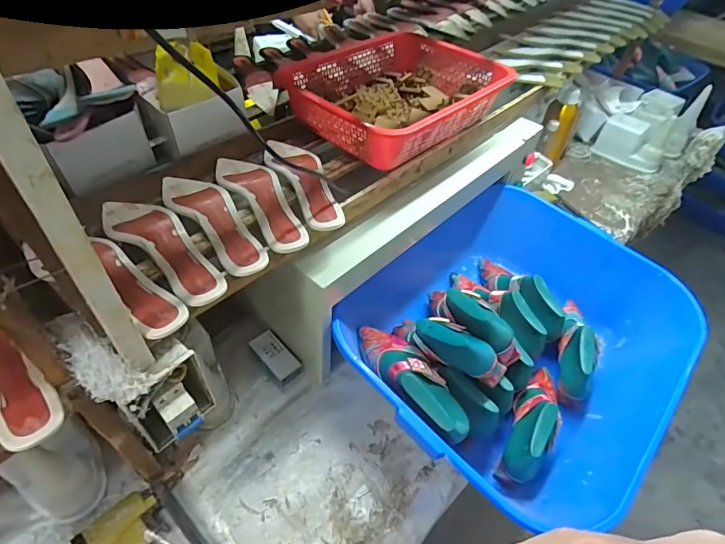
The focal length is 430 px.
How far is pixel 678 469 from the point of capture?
4.479ft

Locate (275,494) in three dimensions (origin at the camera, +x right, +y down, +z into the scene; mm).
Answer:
(-134, 344, 666)

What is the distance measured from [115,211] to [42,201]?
0.924 feet

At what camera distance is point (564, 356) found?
794 millimetres

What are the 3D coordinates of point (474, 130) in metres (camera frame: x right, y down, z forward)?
(0.212, -0.267, 0.820)

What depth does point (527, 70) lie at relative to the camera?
39.92 inches

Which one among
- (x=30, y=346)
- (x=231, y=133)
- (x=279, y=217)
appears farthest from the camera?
(x=231, y=133)

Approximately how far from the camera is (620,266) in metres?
0.878

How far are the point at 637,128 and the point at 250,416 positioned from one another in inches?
53.05

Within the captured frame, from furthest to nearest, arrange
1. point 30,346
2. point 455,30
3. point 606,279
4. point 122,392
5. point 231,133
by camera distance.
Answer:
1. point 455,30
2. point 606,279
3. point 231,133
4. point 122,392
5. point 30,346

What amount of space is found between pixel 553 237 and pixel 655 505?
0.935 m

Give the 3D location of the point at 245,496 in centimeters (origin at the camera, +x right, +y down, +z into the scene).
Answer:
(-18.1, 34.6, 66.3)

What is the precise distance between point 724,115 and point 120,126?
2321mm

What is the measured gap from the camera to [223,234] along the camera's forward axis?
55.8cm

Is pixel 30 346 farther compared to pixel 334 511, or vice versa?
pixel 334 511

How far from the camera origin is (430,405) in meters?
0.613

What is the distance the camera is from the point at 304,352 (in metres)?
0.788

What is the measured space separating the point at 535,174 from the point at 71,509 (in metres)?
1.210

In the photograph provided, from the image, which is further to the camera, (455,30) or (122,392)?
(455,30)

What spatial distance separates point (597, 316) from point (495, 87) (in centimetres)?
52.0

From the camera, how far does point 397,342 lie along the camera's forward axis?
73.7 centimetres

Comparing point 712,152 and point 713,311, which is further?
point 713,311

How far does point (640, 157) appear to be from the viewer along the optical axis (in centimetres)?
131.9
